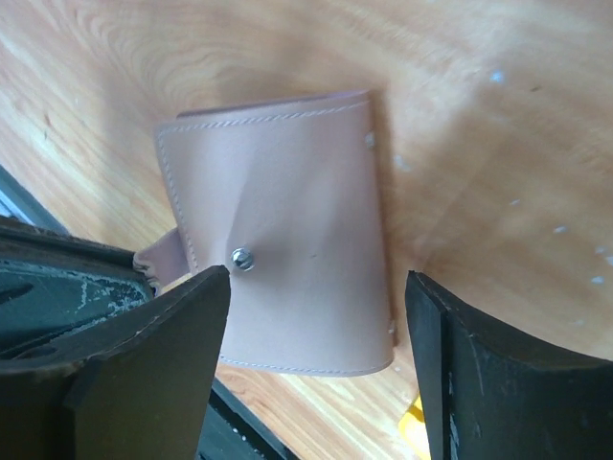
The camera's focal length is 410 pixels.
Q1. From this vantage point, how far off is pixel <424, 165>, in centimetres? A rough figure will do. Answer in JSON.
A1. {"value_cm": 13}

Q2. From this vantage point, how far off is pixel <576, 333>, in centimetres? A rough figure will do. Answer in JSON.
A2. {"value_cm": 12}

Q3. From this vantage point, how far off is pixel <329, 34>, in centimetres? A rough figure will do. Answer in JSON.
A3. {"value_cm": 14}

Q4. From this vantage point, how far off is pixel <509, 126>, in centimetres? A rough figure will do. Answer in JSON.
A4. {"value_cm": 11}

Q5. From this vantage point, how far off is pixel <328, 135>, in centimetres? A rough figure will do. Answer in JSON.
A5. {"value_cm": 13}

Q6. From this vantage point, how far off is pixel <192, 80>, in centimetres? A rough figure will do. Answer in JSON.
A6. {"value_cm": 18}

